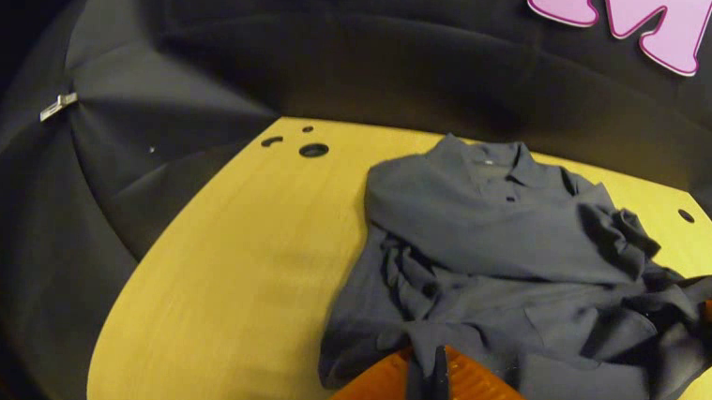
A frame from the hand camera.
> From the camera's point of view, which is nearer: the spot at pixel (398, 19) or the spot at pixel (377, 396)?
the spot at pixel (377, 396)
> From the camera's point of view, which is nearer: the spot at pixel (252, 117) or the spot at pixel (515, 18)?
the spot at pixel (515, 18)
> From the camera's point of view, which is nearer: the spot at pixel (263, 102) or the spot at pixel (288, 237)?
the spot at pixel (288, 237)
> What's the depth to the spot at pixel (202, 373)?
approximately 8.3in
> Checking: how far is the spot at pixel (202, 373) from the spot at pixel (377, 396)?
approximately 8.6in
